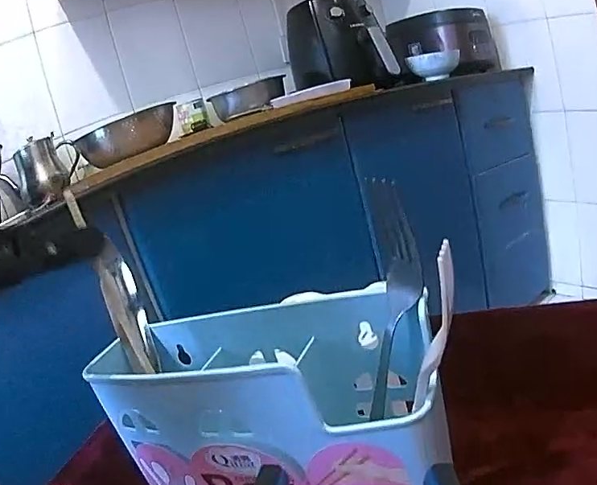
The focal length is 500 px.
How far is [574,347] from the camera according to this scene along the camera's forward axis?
1.215 feet

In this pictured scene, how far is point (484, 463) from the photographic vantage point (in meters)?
0.281

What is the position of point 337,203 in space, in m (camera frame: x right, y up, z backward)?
(0.076, 0.079, -0.984)

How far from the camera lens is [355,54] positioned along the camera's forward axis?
3.965ft

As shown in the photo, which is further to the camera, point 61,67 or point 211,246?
point 61,67

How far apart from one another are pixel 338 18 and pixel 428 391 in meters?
1.179

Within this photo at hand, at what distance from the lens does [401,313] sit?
0.752 ft

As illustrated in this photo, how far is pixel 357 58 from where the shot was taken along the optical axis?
1212 mm

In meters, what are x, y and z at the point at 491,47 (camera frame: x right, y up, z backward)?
(0.554, 0.624, -1.347)

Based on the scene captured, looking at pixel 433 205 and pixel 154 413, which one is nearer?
pixel 154 413

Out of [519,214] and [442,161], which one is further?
[519,214]

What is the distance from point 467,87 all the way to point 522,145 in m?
0.318

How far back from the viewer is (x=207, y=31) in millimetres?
1333

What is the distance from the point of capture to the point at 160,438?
24.6 cm

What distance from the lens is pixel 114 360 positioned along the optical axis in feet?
0.944

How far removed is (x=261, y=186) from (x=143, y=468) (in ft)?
2.152

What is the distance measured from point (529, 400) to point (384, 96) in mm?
820

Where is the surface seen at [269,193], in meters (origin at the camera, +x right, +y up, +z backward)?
(-0.052, 0.089, -0.890)

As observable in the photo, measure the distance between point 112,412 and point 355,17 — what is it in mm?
1192

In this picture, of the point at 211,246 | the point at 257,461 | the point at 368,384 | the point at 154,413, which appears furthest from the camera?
the point at 211,246

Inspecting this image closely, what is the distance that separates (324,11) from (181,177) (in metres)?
0.674

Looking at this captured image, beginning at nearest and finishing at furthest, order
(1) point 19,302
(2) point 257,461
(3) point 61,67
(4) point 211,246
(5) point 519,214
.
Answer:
(2) point 257,461 → (1) point 19,302 → (4) point 211,246 → (3) point 61,67 → (5) point 519,214

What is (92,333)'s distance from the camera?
0.708 meters
